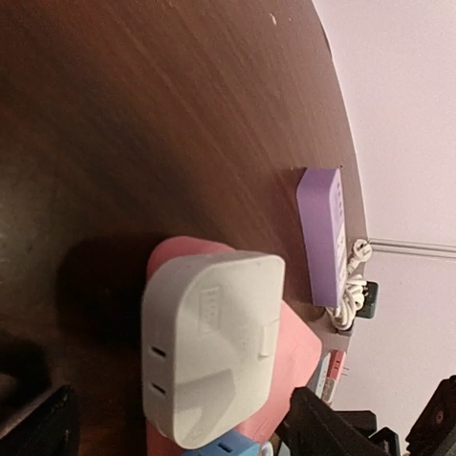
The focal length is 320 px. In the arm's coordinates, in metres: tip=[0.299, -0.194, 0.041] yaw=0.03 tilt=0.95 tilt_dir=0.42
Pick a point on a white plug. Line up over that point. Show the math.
White plug: at (212, 306)
Spot straight below the gripper: (184, 405)
Gap right in the image ≈ 0.005 m
Gap up in the image ≈ 0.034 m
Image right, in the arm's axes = (cos(yaw), sin(yaw)) = (cos(0.03), sin(0.03)) = (1.000, 0.030)
Image up, in the arm's axes = (-sin(yaw), cos(yaw)) = (-0.030, 1.000)
Move = gap right × image right + gap up × image up = 0.005 × (1.000, 0.030) + 0.034 × (-0.030, 1.000) = (0.004, 0.034) m
New position = tip + move = (0.299, -0.194) + (0.004, 0.034) = (0.303, -0.160) m
Length of the move = √(0.004² + 0.034²) = 0.034 m
Already lined up (within 0.02 m)? 0.034 ≥ 0.02, so no
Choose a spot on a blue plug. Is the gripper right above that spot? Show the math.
Blue plug: at (231, 445)
Spot straight below the gripper: (184, 405)
Gap right in the image ≈ 0.031 m
Gap up in the image ≈ -0.039 m
Image right, in the arm's axes = (cos(yaw), sin(yaw)) = (cos(0.03), sin(0.03)) = (1.000, 0.030)
Image up, in the arm's axes = (-sin(yaw), cos(yaw)) = (-0.030, 1.000)
Move = gap right × image right + gap up × image up = 0.031 × (1.000, 0.030) + (-0.039) × (-0.030, 1.000) = (0.032, -0.038) m
New position = tip + move = (0.299, -0.194) + (0.032, -0.038) = (0.331, -0.232) m
Length of the move = √(0.032² + (-0.038)²) = 0.050 m
Lined up (within 0.02 m)? 0.050 ≥ 0.02, so no
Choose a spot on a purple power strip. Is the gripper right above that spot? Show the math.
Purple power strip: at (320, 191)
Spot straight below the gripper: (184, 405)
Gap right in the image ≈ 0.204 m
Gap up in the image ≈ 0.075 m
Image right, in the arm's axes = (cos(yaw), sin(yaw)) = (cos(0.03), sin(0.03)) = (1.000, 0.030)
Image up, in the arm's axes = (-sin(yaw), cos(yaw)) = (-0.030, 1.000)
Move = gap right × image right + gap up × image up = 0.204 × (1.000, 0.030) + 0.075 × (-0.030, 1.000) = (0.202, 0.081) m
New position = tip + move = (0.299, -0.194) + (0.202, 0.081) = (0.501, -0.113) m
Length of the move = √(0.202² + 0.081²) = 0.218 m
Lined up (within 0.02 m)? 0.218 ≥ 0.02, so no
